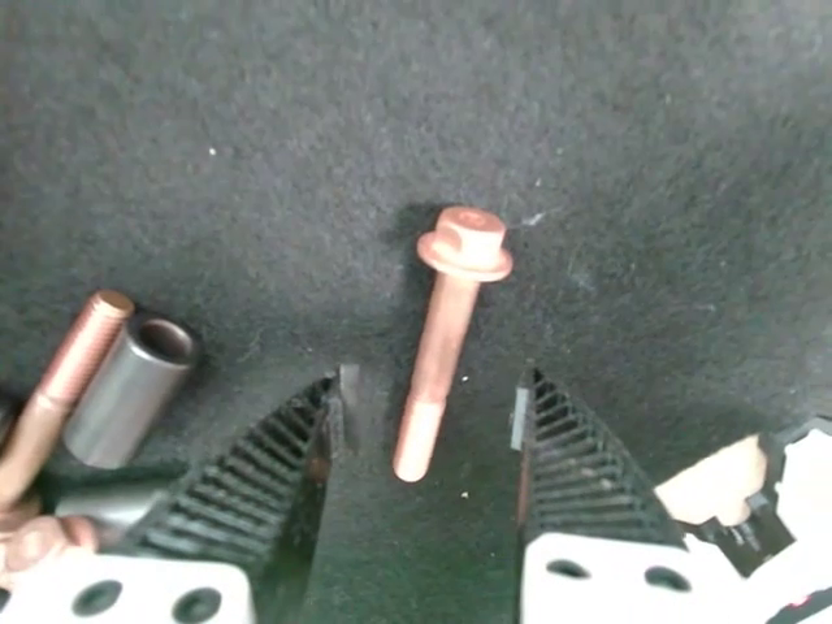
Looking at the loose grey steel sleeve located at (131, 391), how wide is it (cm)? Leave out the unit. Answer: 1.7
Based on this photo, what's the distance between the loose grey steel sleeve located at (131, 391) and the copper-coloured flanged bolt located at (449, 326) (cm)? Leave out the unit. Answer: 7.5
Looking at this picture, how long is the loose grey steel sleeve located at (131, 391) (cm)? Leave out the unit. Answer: 4.1
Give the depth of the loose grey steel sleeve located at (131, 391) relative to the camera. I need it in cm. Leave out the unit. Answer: 13.7
